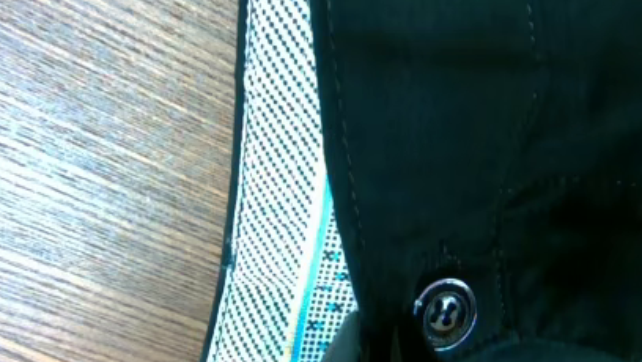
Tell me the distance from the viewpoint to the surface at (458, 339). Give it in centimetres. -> Estimated at 12.4 centimetres.
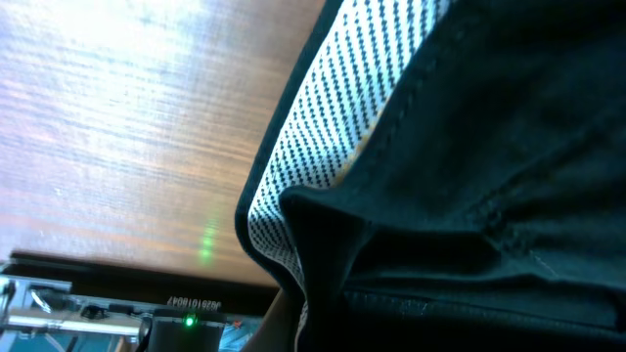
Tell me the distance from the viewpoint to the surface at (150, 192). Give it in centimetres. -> Estimated at 13.3 centimetres.
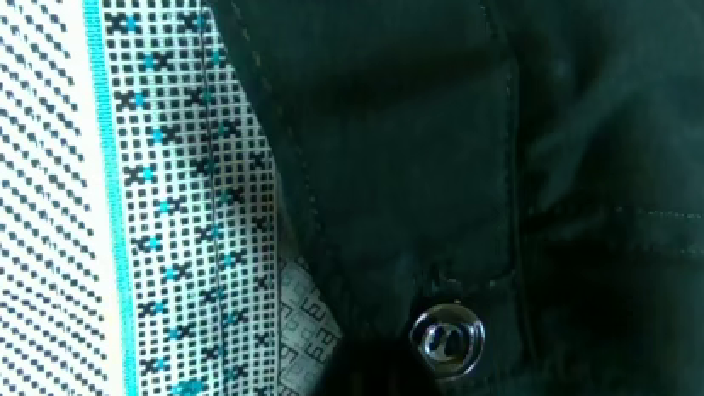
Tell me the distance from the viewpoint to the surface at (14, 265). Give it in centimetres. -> Estimated at 8.5 centimetres.
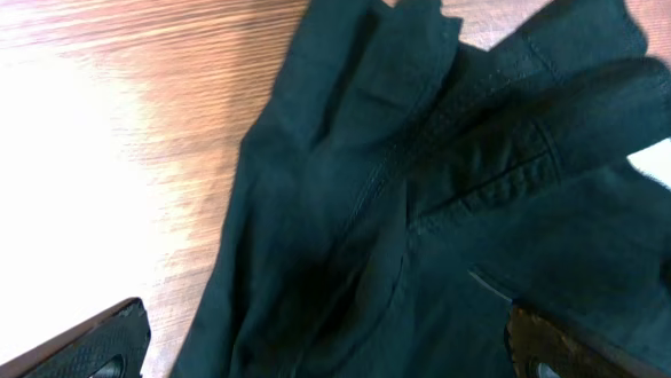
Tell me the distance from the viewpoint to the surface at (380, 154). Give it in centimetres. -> Estimated at 18.6 centimetres.
